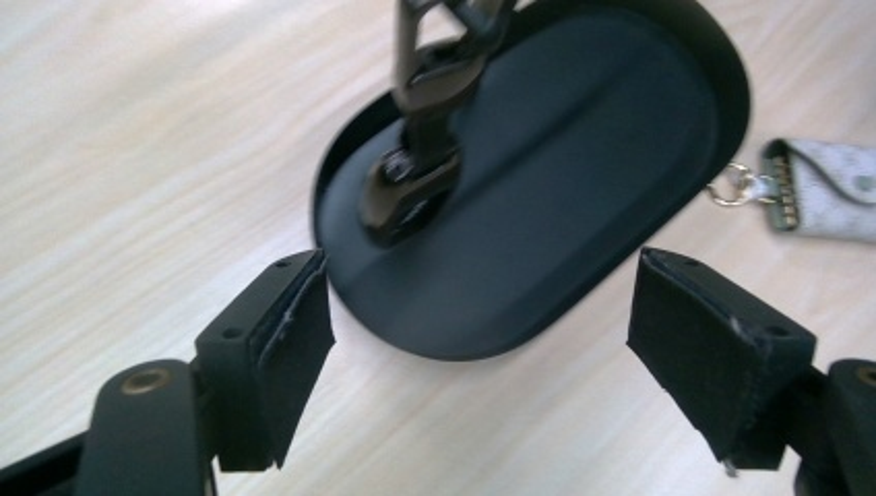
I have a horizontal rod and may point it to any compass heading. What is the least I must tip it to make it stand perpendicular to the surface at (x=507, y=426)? about 90°
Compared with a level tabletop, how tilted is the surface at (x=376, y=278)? about 1°
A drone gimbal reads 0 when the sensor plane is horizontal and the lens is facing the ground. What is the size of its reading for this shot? about 15°
